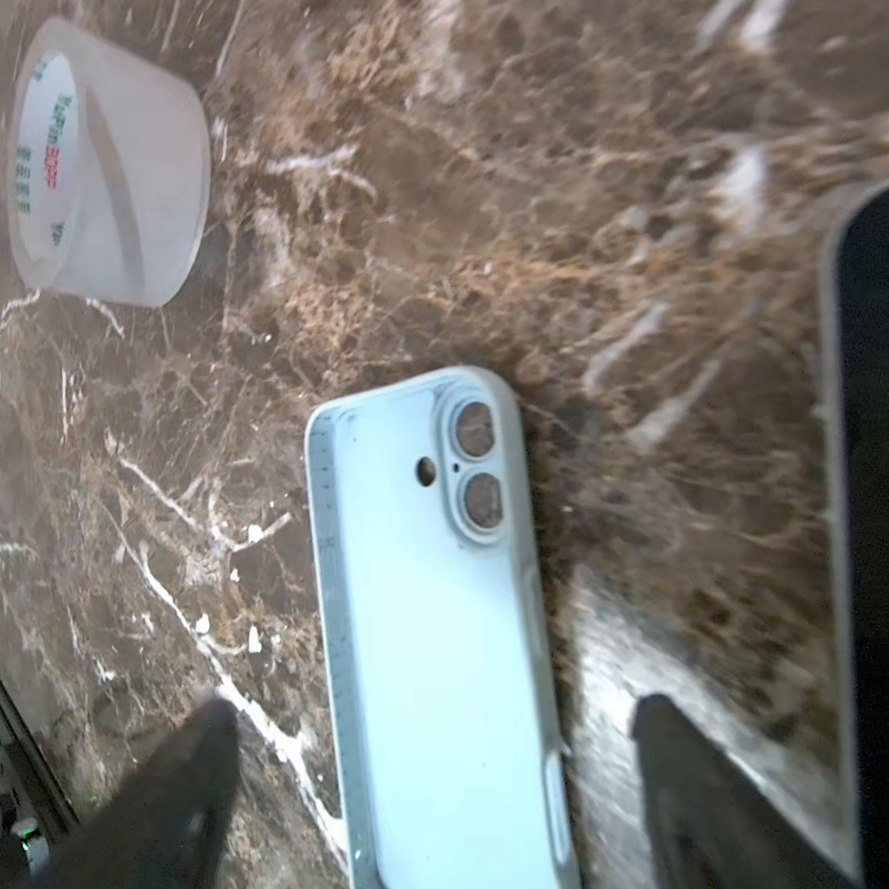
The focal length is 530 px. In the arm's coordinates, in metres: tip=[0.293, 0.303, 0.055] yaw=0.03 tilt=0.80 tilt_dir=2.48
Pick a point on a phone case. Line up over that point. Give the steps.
Phone case: pixel (430, 584)
Where the gripper would land: (543, 654)
Offset right in the picture ≈ -0.036 m
Offset up in the picture ≈ 0.010 m
Picture right, in the arm's axes = (cos(yaw), sin(yaw)) = (cos(0.03), sin(0.03)) = (1.000, 0.030)
Picture up, in the arm's axes = (-sin(yaw), cos(yaw)) = (-0.030, 1.000)
Move = offset right × picture right + offset up × picture up = -0.036 × (1.000, 0.030) + 0.010 × (-0.030, 1.000) = (-0.036, 0.009) m
Goal = tip + move = (0.293, 0.303) + (-0.036, 0.009) = (0.257, 0.312) m
Distance to move = √((-0.036)² + 0.009²) = 0.037 m
Lined up before moving (within 0.02 m)? 0.037 ≥ 0.02, so no
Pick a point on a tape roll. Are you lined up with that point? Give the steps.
Tape roll: pixel (111, 154)
Where the gripper would land: (543, 654)
Offset right in the picture ≈ -0.152 m
Offset up in the picture ≈ 0.145 m
Picture right, in the arm's axes = (cos(yaw), sin(yaw)) = (cos(0.03), sin(0.03)) = (1.000, 0.030)
Picture up, in the arm's axes = (-sin(yaw), cos(yaw)) = (-0.030, 1.000)
Move = offset right × picture right + offset up × picture up = -0.152 × (1.000, 0.030) + 0.145 × (-0.030, 1.000) = (-0.156, 0.140) m
Goal = tip + move = (0.293, 0.303) + (-0.156, 0.140) = (0.137, 0.443) m
Distance to move = √((-0.156)² + 0.140²) = 0.210 m
Lined up (within 0.02 m)? 0.210 ≥ 0.02, so no
